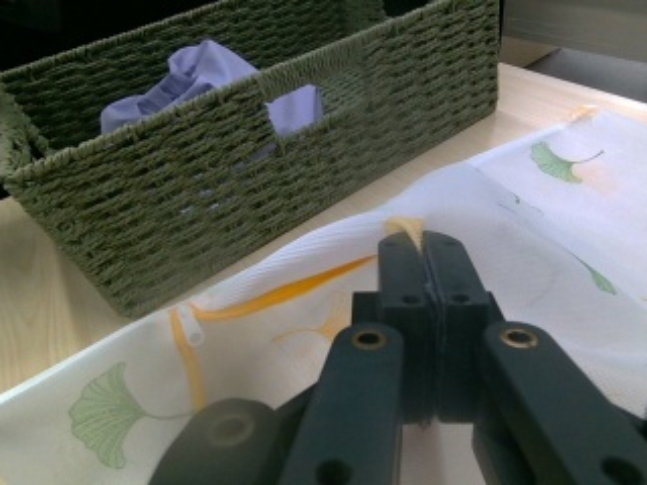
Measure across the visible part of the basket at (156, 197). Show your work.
Actual size ≈ 37.0 cm
Edge pixels: (26, 209), (496, 54)
Size in the image = √((496 - 26)² + (209 - 54)²) = 495 px
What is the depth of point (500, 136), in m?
0.400
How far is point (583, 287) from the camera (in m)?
0.245
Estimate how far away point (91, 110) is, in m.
0.444
